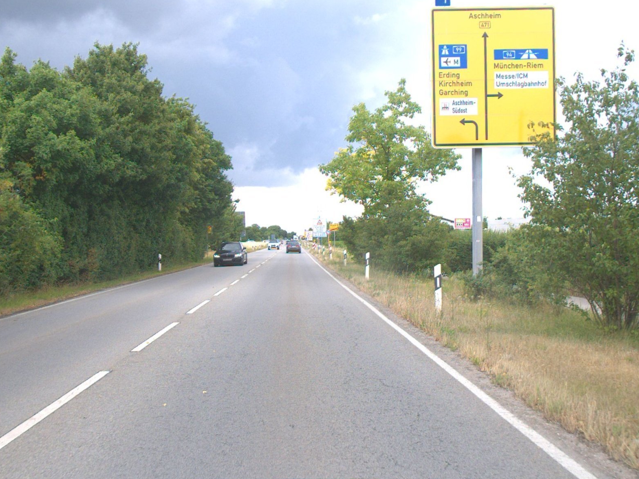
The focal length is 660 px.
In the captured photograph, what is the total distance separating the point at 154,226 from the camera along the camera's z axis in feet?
113

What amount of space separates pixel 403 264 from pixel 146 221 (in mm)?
14513

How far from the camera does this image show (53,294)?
19214 millimetres

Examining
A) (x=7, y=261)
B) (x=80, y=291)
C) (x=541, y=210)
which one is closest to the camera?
(x=541, y=210)

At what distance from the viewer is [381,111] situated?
2652cm

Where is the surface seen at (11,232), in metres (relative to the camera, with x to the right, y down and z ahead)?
(-8.45, -0.18, 17.80)

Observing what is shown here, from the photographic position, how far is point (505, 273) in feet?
51.2

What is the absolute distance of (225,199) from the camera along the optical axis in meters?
51.3

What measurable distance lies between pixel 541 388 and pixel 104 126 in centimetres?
2062

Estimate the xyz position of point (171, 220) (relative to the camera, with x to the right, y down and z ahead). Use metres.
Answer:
(-8.99, -1.10, 39.76)

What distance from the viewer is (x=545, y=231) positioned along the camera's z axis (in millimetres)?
10150

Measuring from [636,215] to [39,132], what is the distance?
15903 mm

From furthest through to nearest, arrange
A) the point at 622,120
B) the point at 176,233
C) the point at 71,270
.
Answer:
the point at 176,233, the point at 71,270, the point at 622,120

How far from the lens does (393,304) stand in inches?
586

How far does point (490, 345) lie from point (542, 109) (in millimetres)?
10769

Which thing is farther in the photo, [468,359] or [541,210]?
[541,210]

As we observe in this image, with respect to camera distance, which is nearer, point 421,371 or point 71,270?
point 421,371

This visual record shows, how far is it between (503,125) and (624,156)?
27.9ft

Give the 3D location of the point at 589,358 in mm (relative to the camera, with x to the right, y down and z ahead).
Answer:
(3072, 1294, 7582)

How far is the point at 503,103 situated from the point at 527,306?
21.2 ft

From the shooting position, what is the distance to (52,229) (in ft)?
69.1

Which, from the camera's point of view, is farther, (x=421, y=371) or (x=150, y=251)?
(x=150, y=251)

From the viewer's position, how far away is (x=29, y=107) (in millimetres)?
19268
